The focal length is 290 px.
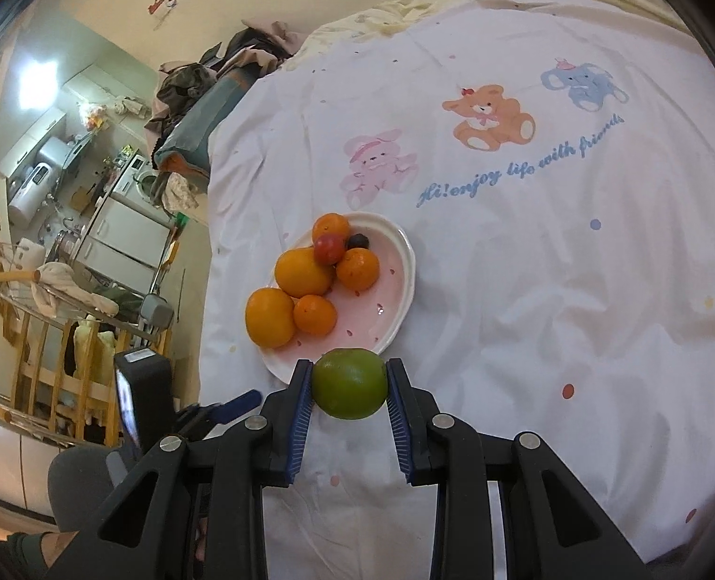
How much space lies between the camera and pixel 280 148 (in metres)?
0.522

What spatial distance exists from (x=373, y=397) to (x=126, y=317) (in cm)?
244.6

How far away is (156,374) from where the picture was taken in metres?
0.131

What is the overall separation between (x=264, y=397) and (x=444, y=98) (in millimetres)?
455

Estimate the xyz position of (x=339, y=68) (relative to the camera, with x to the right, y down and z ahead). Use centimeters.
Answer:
(-3.7, -50.4, 51.7)

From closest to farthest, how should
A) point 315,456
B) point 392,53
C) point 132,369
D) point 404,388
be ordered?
point 404,388 → point 132,369 → point 315,456 → point 392,53

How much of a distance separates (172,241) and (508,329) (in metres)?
2.775

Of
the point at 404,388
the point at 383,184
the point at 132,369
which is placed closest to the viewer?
the point at 404,388

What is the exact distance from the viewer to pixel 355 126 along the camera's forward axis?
0.423 m

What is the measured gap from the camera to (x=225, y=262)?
0.414 metres

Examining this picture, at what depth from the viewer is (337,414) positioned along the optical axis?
4.22 inches

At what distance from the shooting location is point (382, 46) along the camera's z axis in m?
0.520

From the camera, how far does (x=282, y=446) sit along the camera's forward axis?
7.0 cm

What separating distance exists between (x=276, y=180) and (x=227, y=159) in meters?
0.172

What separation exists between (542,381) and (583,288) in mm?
80

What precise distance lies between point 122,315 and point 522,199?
98.09 inches

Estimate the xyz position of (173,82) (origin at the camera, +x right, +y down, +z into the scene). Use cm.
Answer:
(-56.6, -65.6, 59.2)

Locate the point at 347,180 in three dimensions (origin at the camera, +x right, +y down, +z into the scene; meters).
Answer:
(-0.014, -0.150, 0.379)

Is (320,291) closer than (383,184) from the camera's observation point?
Yes

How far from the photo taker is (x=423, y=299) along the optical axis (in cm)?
25.1

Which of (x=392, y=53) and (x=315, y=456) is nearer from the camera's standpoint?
(x=315, y=456)

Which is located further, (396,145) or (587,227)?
(396,145)

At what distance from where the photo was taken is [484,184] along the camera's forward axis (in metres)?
0.260
